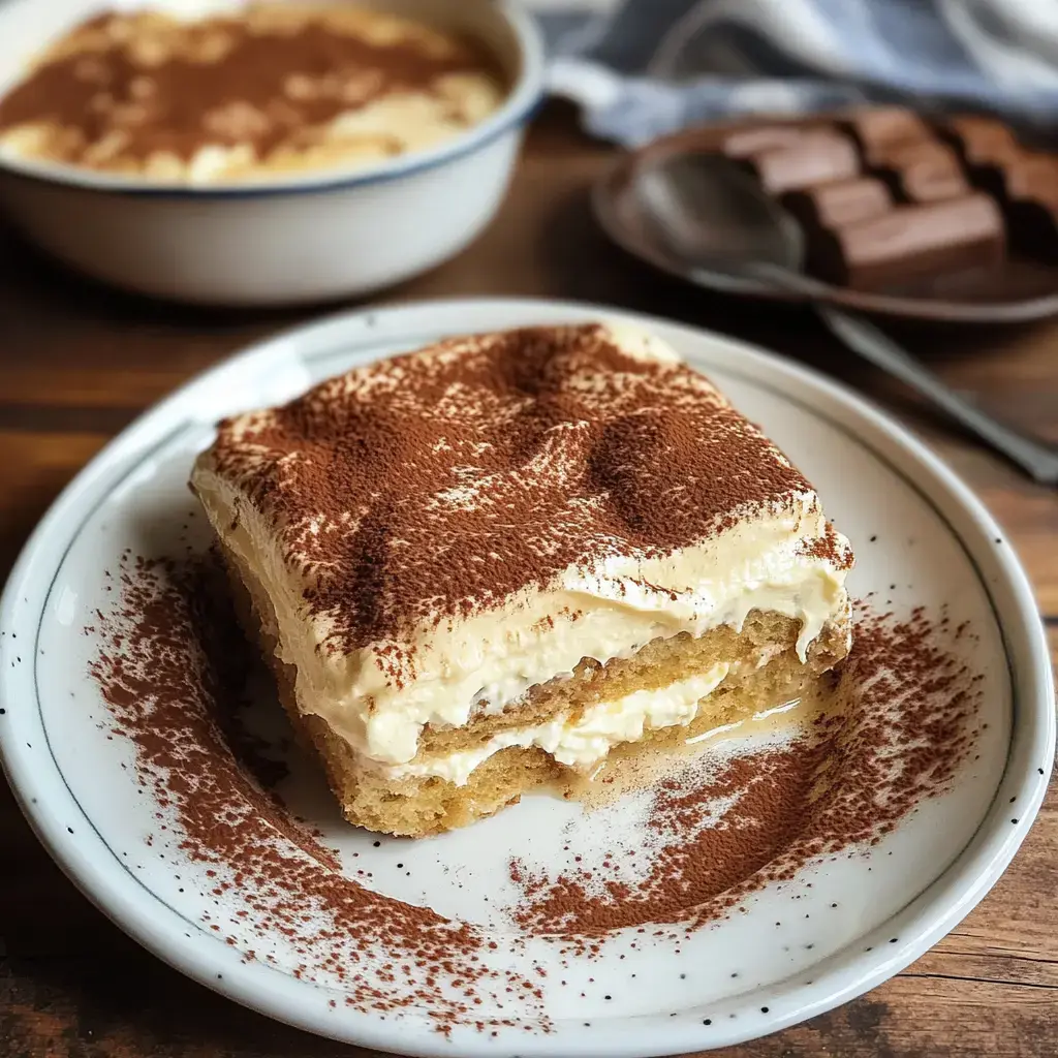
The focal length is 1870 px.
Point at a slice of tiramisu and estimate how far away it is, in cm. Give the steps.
Position in the image: (520, 563)
Endpoints: (234, 573), (847, 558)
Apparent size = sqrt((847 - 234)**2 + (573 - 558)**2) = 613 px
True size ~ 9.6 cm
Depth = focal length * true size / apparent size = 1870 * 9.6 / 613 = 29.3 cm
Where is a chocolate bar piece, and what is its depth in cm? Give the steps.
Position in the image: (911, 243)
Endpoints: (809, 263), (1002, 225)
Apparent size = sqrt((1002 - 809)**2 + (263 - 225)**2) = 197 px
True size ~ 4.2 cm
Depth = focal length * true size / apparent size = 1870 * 4.2 / 197 = 39.9 cm
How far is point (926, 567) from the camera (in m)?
0.310
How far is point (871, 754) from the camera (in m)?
0.285
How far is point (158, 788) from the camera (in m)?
0.274
